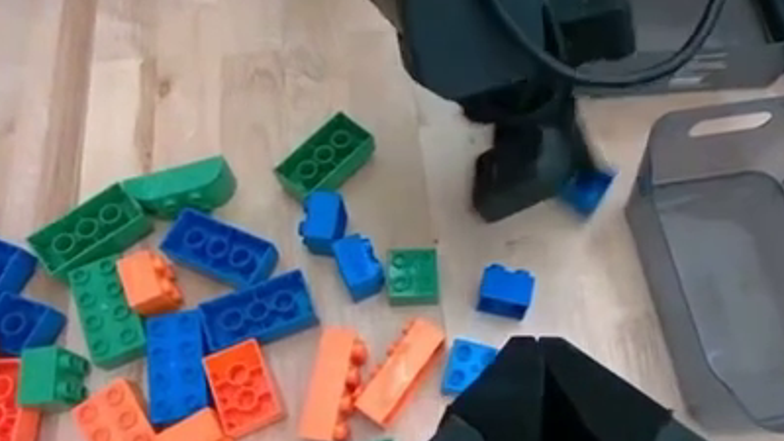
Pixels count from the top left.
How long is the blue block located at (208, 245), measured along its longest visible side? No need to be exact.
70 mm end to end.
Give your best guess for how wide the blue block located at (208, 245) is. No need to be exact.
The blue block located at (208, 245): about 35 mm.
